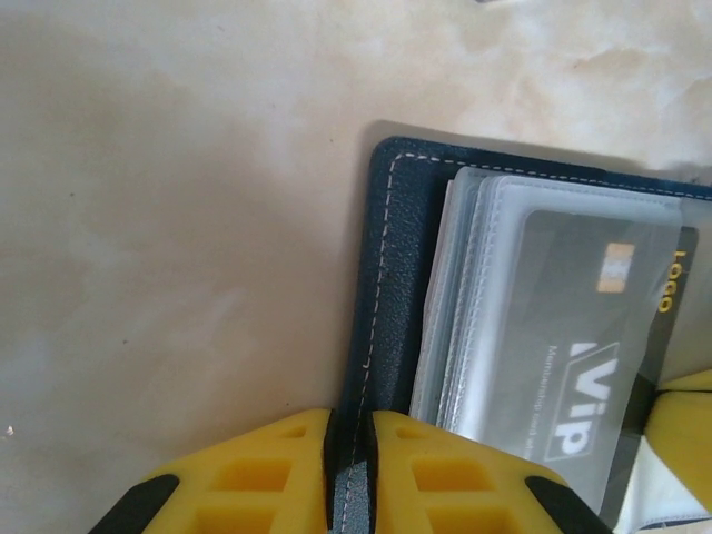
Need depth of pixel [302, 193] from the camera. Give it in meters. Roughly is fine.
0.08 meters, roughly.
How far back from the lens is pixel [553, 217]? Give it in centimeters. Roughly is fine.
Roughly 9 centimeters from the viewpoint.
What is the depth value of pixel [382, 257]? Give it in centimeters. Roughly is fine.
8 centimeters or so.
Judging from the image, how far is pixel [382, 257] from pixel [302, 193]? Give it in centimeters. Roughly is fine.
2 centimeters or so.
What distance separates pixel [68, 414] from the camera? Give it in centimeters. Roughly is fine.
Around 7 centimeters.
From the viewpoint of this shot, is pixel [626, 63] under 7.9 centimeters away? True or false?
false
